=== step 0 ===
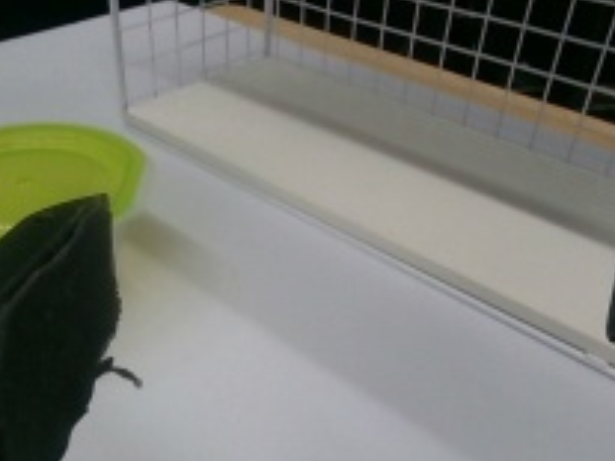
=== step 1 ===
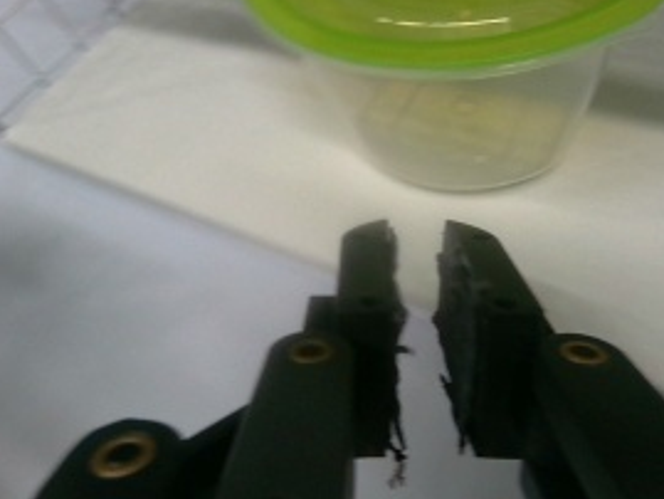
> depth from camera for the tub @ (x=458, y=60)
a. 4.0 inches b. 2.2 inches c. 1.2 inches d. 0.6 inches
a
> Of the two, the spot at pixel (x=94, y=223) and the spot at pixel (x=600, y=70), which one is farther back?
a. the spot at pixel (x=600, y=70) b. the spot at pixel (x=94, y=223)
b
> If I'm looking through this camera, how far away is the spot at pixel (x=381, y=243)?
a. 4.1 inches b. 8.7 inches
a
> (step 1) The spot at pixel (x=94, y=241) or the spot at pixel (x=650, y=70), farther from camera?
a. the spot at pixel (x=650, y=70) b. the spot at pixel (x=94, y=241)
b
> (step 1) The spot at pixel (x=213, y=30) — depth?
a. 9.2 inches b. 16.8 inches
a
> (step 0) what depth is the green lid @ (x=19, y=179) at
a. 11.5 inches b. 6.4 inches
a
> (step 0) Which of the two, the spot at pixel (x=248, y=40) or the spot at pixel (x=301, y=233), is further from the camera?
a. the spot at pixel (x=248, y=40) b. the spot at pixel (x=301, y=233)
a
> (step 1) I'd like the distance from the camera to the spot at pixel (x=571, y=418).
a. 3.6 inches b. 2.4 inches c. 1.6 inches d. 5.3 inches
b
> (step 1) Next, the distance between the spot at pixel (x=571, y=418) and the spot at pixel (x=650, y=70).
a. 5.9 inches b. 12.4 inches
a
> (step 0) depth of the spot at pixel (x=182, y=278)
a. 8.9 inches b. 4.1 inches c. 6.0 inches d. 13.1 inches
d
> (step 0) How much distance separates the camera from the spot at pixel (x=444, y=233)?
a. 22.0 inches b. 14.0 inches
b
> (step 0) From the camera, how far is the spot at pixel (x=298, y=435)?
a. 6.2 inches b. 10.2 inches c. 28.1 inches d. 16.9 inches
b
